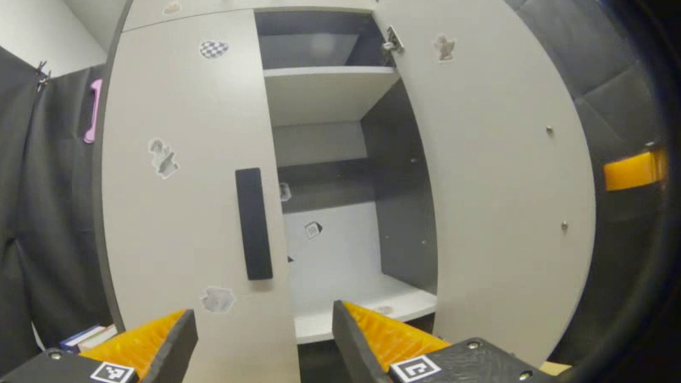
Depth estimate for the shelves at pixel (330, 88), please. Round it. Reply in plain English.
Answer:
The estimated depth of the shelves at pixel (330, 88) from the camera is 51 centimetres.
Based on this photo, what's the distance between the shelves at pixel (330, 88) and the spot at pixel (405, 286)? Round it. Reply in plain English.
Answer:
The distance of the shelves at pixel (330, 88) from the spot at pixel (405, 286) is about 51 centimetres.
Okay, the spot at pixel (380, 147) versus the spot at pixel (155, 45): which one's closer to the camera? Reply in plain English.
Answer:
Depth-wise, of the spot at pixel (380, 147) and the spot at pixel (155, 45), the nearer is the spot at pixel (155, 45).
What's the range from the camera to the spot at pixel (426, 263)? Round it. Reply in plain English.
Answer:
The distance from the camera to the spot at pixel (426, 263) is 51 centimetres.
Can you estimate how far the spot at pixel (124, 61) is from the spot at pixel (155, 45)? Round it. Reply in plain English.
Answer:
The real-world distance between the spot at pixel (155, 45) and the spot at pixel (124, 61) is approximately 7 centimetres.
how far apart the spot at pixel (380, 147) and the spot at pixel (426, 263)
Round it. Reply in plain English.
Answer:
As the crow flies, the spot at pixel (380, 147) to the spot at pixel (426, 263) is 33 centimetres.
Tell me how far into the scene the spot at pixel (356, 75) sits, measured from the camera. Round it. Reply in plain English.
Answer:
The spot at pixel (356, 75) appears at a camera distance of 47 centimetres.
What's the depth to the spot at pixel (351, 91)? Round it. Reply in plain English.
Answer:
The depth of the spot at pixel (351, 91) is 54 centimetres.
